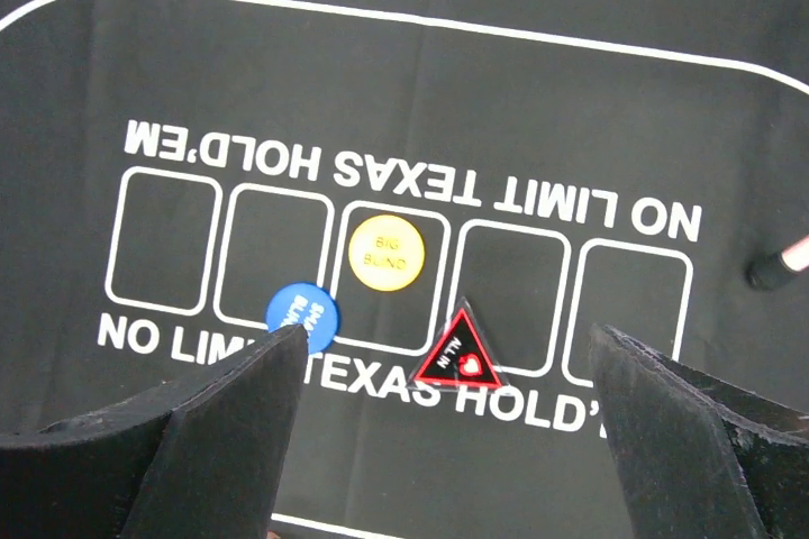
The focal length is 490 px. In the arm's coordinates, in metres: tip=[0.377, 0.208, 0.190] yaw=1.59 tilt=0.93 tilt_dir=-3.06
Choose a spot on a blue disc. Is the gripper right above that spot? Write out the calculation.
Blue disc: pixel (303, 311)
Going straight down, the gripper lands at: (467, 346)
Offset right in the picture ~ -0.109 m
Offset up in the picture ~ 0.022 m
Picture right, in the arm's axes = (cos(yaw), sin(yaw)) = (cos(1.59), sin(1.59)) = (-0.019, 1.000)
Picture up, in the arm's axes = (-sin(yaw), cos(yaw)) = (-1.000, -0.019)
Move = offset right * picture right + offset up * picture up = -0.109 * (-0.019, 1.000) + 0.022 * (-1.000, -0.019) = (-0.020, -0.109) m
New position = tip + move = (0.377, 0.208) + (-0.020, -0.109) = (0.357, 0.099) m
Length of the move = sqrt((-0.020)**2 + (-0.109)**2) = 0.111 m
Lined up (within 0.02 m)? 0.111 >= 0.02, so no
